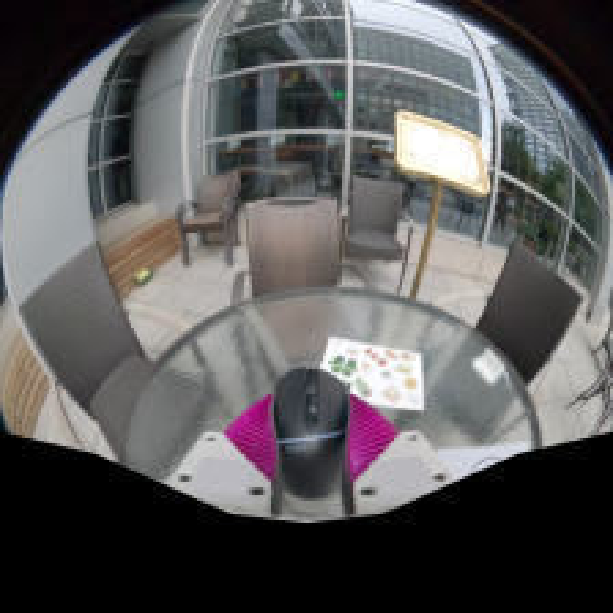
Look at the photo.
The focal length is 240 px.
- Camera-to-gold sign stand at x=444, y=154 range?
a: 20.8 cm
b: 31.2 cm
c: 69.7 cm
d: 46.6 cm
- c
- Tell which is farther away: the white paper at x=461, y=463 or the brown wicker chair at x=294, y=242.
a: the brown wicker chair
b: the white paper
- a
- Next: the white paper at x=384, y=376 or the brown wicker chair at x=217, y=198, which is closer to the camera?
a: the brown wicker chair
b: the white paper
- b
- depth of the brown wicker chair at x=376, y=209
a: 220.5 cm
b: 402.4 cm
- a
